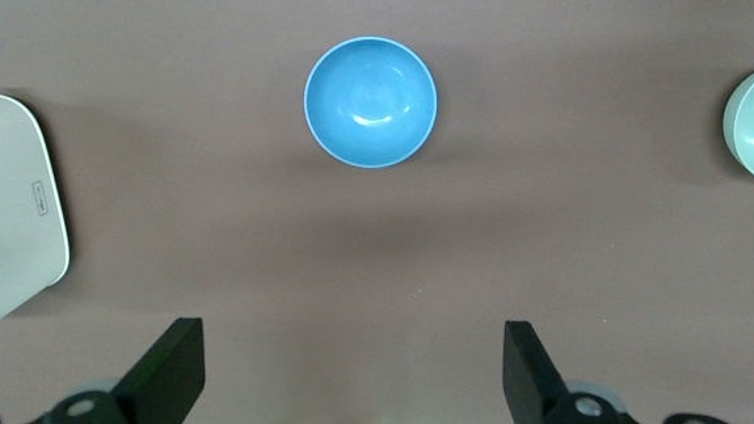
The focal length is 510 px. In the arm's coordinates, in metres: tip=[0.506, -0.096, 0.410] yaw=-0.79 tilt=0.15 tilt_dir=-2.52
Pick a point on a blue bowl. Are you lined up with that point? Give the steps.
Blue bowl: at (371, 91)
Where the gripper would land: (387, 111)
Offset right in the image ≈ -0.016 m
Offset up in the image ≈ 0.022 m
Image right, in the arm's axes = (cos(yaw), sin(yaw)) = (cos(-0.79), sin(-0.79)) = (0.704, -0.710)
Image up, in the arm's axes = (-sin(yaw), cos(yaw)) = (0.710, 0.704)
Move = offset right × image right + offset up × image up = -0.016 × (0.704, -0.710) + 0.022 × (0.710, 0.704) = (0.004, 0.027) m
New position = tip + move = (0.506, -0.096) + (0.004, 0.027) = (0.510, -0.069) m
Length of the move = √(0.004² + 0.027²) = 0.027 m
Lined up (within 0.02 m)? 0.027 ≥ 0.02, so no
